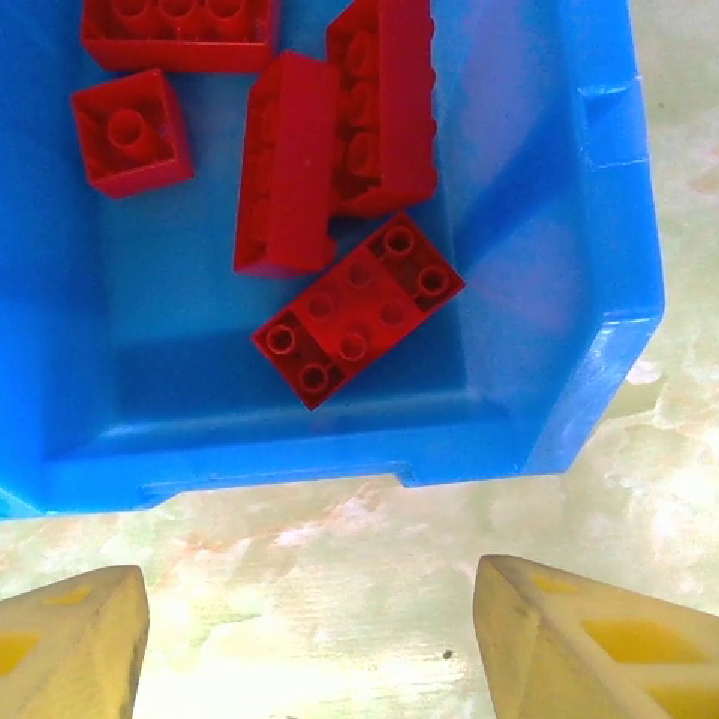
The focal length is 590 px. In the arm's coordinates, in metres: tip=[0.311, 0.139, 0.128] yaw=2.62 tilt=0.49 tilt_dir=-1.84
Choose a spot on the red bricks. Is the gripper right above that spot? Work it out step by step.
Red bricks: pixel (358, 307)
Where the gripper would land: (350, 474)
Offset right in the picture ≈ 0.005 m
Offset up in the picture ≈ 0.057 m
Picture right, in the arm's axes = (cos(yaw), sin(yaw)) = (cos(2.62), sin(2.62)) = (-0.867, 0.498)
Picture up, in the arm's axes = (-sin(yaw), cos(yaw)) = (-0.498, -0.867)
Move = offset right · picture right + offset up · picture up = 0.005 · (-0.867, 0.498) + 0.057 · (-0.498, -0.867) = (-0.033, -0.047) m
Goal = tip + move = (0.311, 0.139) + (-0.033, -0.047) = (0.278, 0.092) m
Distance to move = √((-0.033)² + (-0.047)²) = 0.057 m
Lined up (within 0.02 m)? 0.057 ≥ 0.02, so no
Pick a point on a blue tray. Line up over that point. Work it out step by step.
Blue tray: pixel (595, 300)
Where the gripper would land: (350, 474)
Offset right in the picture ≈ 0.047 m
Offset up in the picture ≈ 0.045 m
Picture right, in the arm's axes = (cos(yaw), sin(yaw)) = (cos(2.62), sin(2.62)) = (-0.867, 0.498)
Picture up, in the arm's axes = (-sin(yaw), cos(yaw)) = (-0.498, -0.867)
Move = offset right · picture right + offset up · picture up = 0.047 · (-0.867, 0.498) + 0.045 · (-0.498, -0.867) = (-0.063, -0.016) m
Goal = tip + move = (0.311, 0.139) + (-0.063, -0.016) = (0.248, 0.123) m
Distance to move = √((-0.063)² + (-0.016)²) = 0.065 m
Already lined up (within 0.02 m)? 0.065 ≥ 0.02, so no
